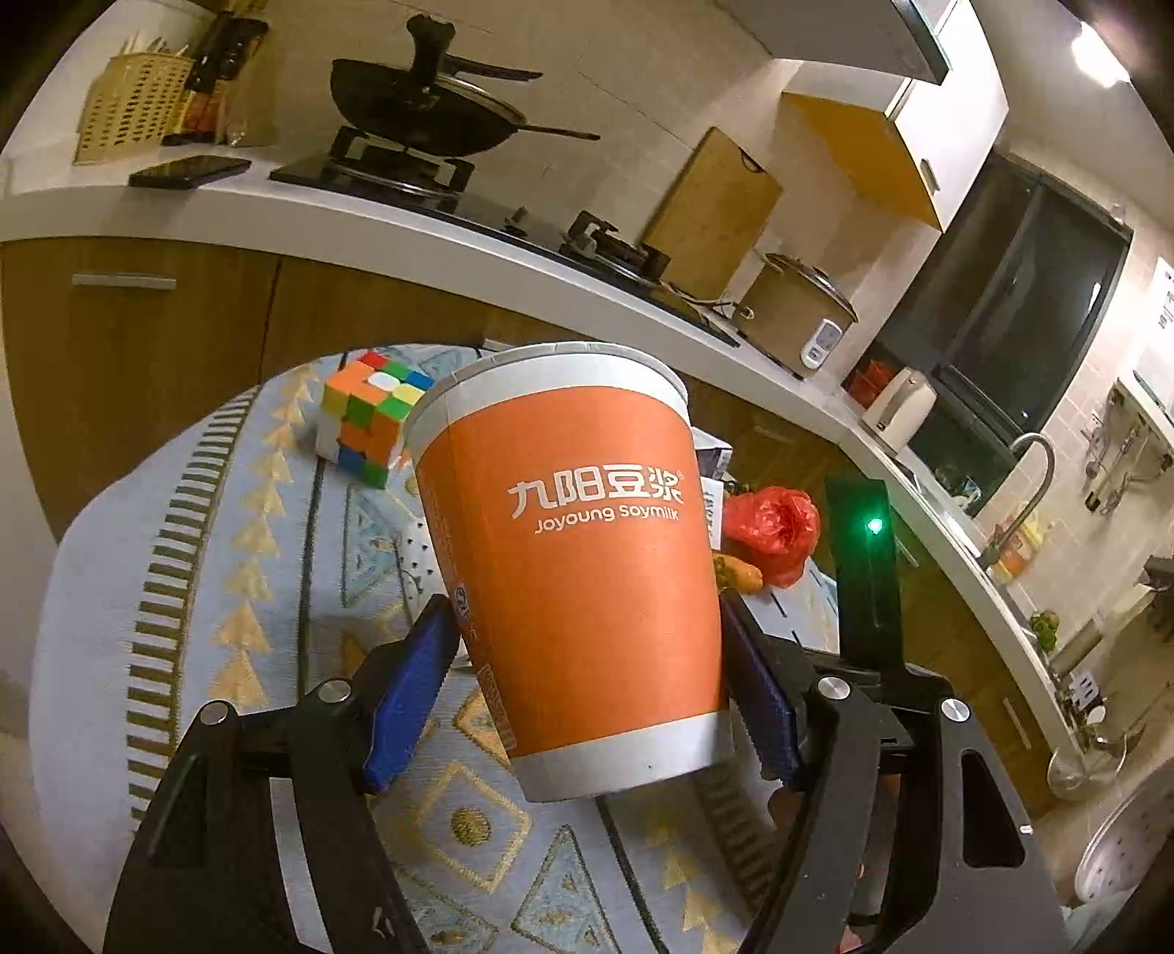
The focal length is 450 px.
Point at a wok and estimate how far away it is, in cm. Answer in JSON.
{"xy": [438, 130], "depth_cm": 42.7}
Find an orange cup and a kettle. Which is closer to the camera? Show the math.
Orange cup: pixel (556, 461), depth ≈ 9.6 cm
Kettle: pixel (907, 398), depth ≈ 100.5 cm
Comparison: 9.6 < 100.5
Closer: orange cup
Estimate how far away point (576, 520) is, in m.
0.09
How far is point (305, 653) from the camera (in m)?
0.17
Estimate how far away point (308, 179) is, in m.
0.31
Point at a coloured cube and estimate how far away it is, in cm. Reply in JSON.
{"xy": [368, 398], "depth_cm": 23.4}
